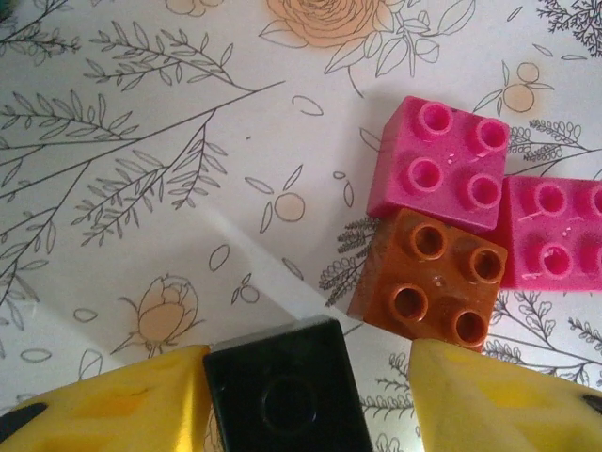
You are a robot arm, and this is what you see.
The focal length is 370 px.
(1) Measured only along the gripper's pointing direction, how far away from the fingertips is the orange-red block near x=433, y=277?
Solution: 8 millimeters
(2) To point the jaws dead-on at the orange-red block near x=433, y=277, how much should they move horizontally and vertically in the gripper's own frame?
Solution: 31 millimeters right and 20 millimeters up
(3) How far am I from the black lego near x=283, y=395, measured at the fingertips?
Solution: 15 millimeters
